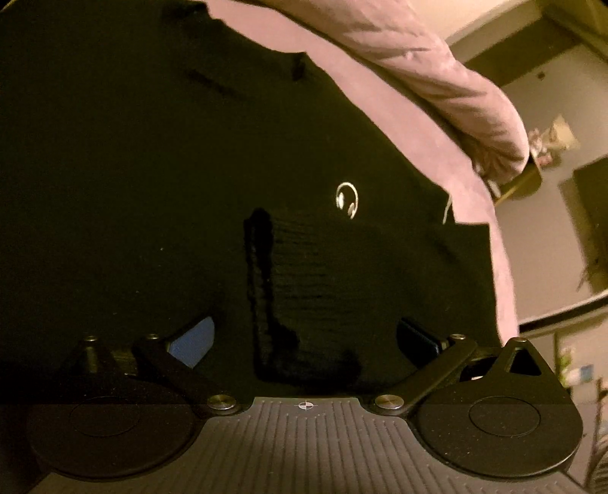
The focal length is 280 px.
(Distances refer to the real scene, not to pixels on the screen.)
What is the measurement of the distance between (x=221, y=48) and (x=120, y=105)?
126 mm

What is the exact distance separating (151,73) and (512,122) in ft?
2.28

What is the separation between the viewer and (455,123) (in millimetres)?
538

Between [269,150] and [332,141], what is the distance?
0.07 meters

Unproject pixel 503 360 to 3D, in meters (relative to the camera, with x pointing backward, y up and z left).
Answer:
(-0.070, -0.035, -0.064)

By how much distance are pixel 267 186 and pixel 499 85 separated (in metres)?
3.28

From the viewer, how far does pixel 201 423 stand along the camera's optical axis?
0.05m

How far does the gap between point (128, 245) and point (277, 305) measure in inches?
3.32

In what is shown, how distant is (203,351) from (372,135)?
0.28 m

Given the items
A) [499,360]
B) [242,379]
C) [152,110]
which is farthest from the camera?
[152,110]

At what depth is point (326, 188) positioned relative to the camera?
8.79 inches

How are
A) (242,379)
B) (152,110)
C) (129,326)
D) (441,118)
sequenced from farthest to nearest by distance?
(441,118)
(152,110)
(242,379)
(129,326)

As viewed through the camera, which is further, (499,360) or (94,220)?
(94,220)

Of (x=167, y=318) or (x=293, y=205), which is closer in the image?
(x=167, y=318)

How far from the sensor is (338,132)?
0.847 ft

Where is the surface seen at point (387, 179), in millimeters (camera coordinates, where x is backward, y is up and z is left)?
(-277, 75, -84)

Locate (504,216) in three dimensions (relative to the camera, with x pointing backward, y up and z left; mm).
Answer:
(-1739, 266, -1492)

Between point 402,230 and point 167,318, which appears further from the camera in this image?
point 402,230

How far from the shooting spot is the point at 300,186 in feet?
0.68

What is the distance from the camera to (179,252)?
138 mm

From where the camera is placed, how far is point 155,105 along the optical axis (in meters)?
0.16

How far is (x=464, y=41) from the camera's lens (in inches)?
91.47

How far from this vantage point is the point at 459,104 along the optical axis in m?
0.46
